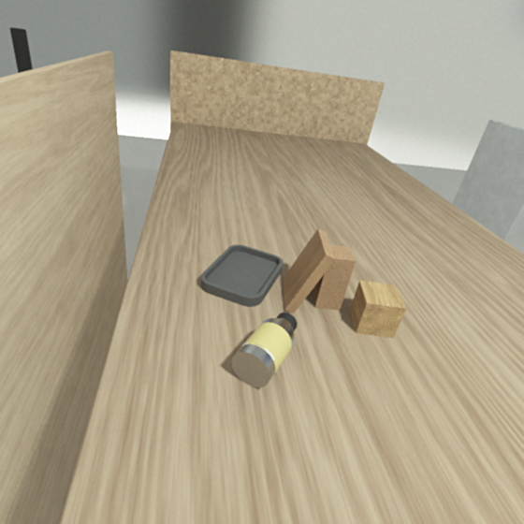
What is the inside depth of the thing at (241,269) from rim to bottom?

~1 cm

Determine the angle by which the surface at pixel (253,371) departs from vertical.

~0°

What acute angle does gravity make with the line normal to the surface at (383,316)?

~90°

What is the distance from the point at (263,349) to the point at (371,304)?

~18 cm

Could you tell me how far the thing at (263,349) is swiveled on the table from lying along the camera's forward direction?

~23°

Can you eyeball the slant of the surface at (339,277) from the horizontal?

~90°

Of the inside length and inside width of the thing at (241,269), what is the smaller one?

~9 cm

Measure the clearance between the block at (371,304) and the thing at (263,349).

~10 cm

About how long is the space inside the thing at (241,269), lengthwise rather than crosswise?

~13 cm

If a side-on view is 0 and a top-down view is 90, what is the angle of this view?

~31°

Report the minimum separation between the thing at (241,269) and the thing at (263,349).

~6 cm

